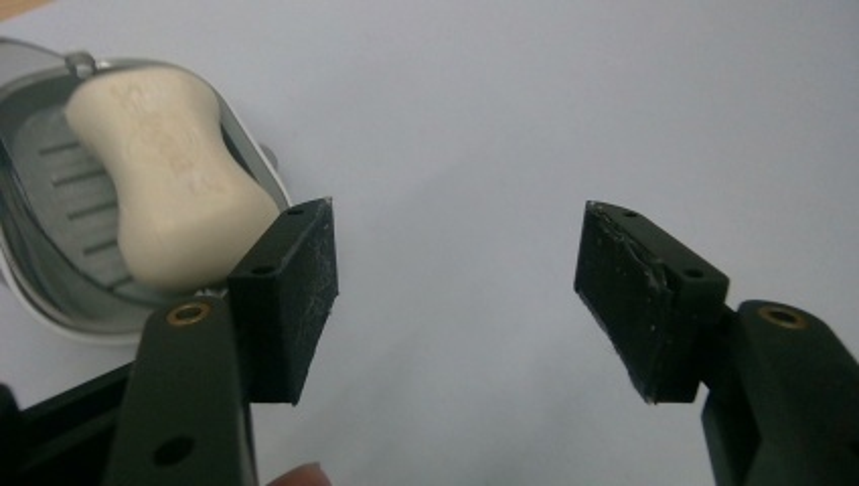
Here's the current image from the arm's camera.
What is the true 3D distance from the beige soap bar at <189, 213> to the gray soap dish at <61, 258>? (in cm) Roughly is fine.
6 centimetres
